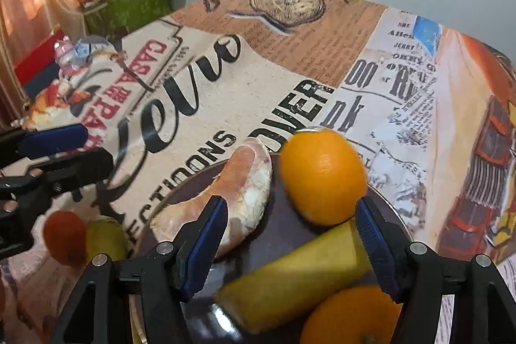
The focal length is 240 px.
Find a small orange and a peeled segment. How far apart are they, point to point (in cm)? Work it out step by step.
Small orange: pixel (321, 168), depth ≈ 13.1 cm
Peeled segment: pixel (244, 182), depth ≈ 15.5 cm
Offset across the image ≈ 4.9 cm
Depth offset = 15.5 - 13.1 = 2.4 cm
Total distance = √(offset across the image² + depth offset²) = √(4.9² + 2.4²) = 5.5 cm
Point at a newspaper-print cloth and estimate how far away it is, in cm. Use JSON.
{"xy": [265, 63], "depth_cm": 29.4}
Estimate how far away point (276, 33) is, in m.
0.327
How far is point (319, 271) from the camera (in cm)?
11.6
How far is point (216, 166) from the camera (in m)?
0.174
